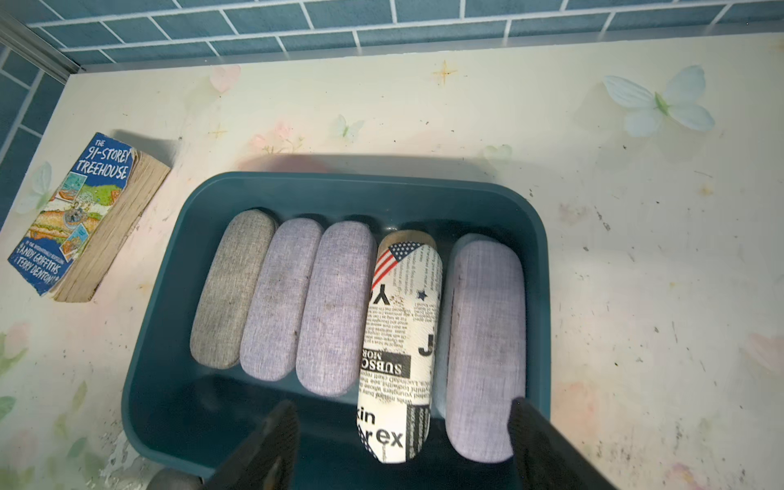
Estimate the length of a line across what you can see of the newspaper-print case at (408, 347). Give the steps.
Actual span ≈ 5.9 cm
Edges: (363, 343), (435, 350)
Span in the image = √((435 - 363)² + (350 - 343)²) = 72 px
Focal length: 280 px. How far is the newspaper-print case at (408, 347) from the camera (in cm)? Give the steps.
Distance = focal length × actual span / span in the image = 280 × 5.9 / 72 = 22.9 cm
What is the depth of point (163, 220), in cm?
38.3
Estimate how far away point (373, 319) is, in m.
0.233
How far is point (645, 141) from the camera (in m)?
0.310
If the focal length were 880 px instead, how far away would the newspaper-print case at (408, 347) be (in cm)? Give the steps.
Distance = focal length × actual span / span in the image = 880 × 5.9 / 72 = 72.1 cm
